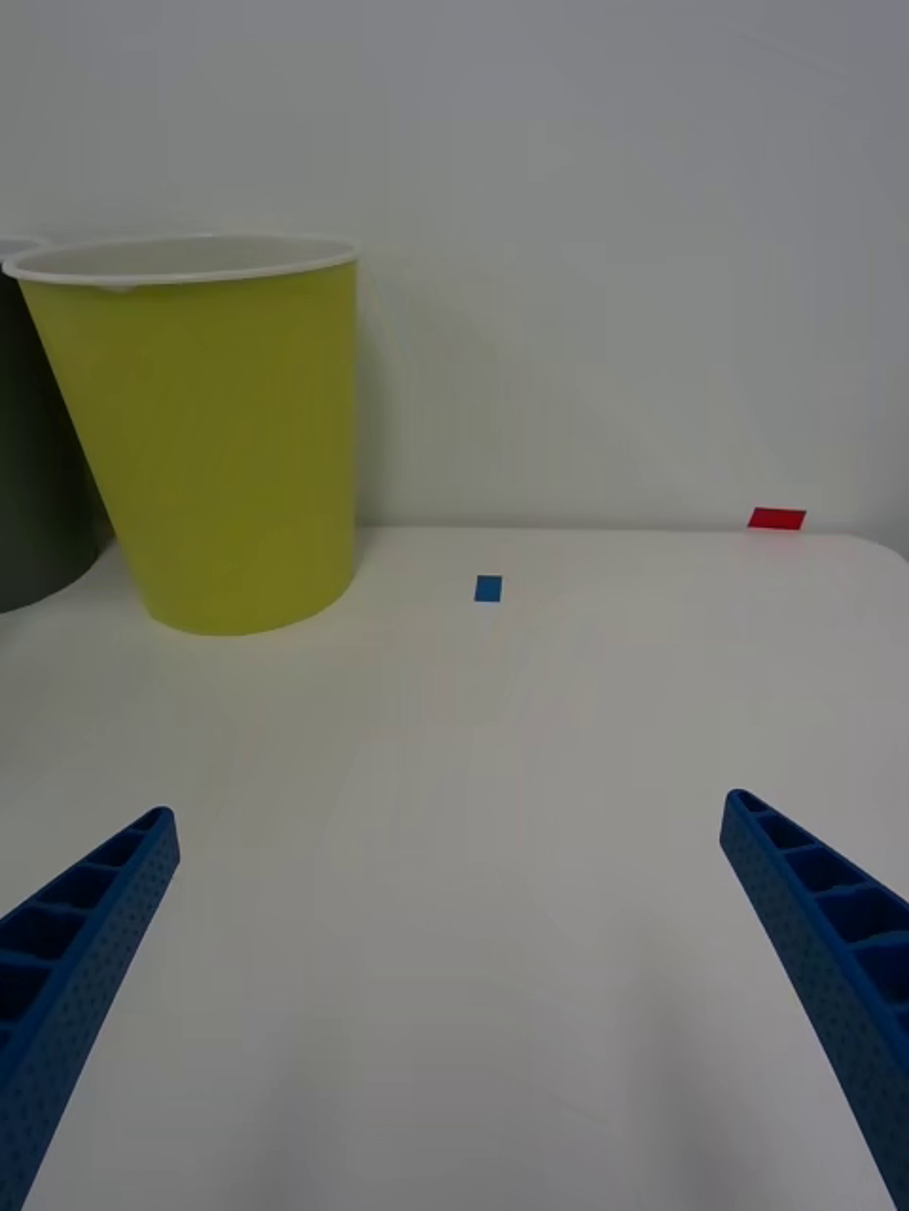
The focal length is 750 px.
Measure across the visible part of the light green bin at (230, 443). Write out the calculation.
Physical size ≈ 26.5 cm
Edge pixels: (178, 237), (178, 629)
Size in pixels = 629 - 237 = 392 px
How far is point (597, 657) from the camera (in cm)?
46.4
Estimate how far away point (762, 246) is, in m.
0.486
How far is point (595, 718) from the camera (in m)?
0.414
